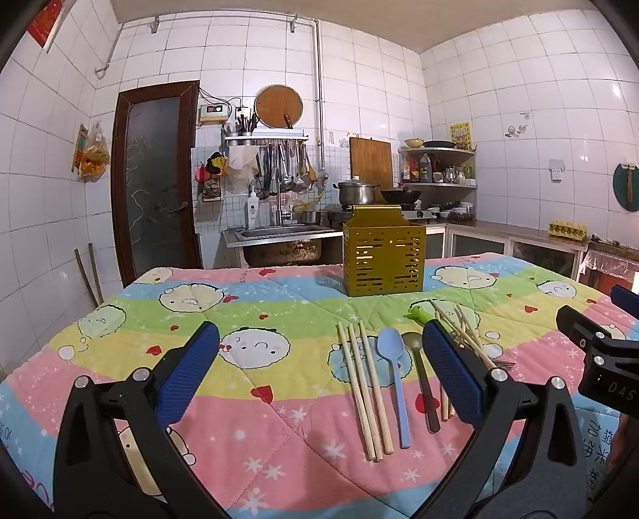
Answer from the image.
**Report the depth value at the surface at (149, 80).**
about 113.4 cm

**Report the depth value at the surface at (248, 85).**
about 146.1 cm

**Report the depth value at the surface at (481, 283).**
about 43.9 cm

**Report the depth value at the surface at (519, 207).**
about 152.8 cm

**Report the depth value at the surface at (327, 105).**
about 174.1 cm

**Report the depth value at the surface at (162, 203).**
about 142.1 cm

